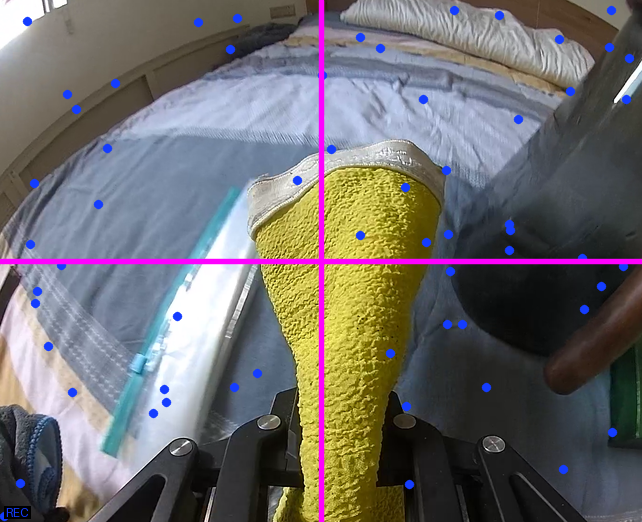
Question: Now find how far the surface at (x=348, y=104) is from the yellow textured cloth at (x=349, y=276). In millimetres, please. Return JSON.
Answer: {"value_mm": 432}

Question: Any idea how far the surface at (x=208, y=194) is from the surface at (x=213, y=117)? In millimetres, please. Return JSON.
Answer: {"value_mm": 257}

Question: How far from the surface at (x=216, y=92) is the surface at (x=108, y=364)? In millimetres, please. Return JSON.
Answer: {"value_mm": 627}

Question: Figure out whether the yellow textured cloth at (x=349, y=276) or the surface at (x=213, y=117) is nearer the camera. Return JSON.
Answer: {"value": "yellow textured cloth at (x=349, y=276)"}

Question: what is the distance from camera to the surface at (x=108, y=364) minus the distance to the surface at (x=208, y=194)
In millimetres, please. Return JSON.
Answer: {"value_mm": -117}

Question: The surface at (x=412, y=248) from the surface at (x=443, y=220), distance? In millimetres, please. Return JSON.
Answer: {"value_mm": 181}

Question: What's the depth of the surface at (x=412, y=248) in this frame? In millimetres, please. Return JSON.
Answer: {"value_mm": 88}

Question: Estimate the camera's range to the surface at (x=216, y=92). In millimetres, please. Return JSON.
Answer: {"value_mm": 579}

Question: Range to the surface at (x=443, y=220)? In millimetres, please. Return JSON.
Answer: {"value_mm": 247}

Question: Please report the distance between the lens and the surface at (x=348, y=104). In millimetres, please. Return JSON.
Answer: {"value_mm": 430}

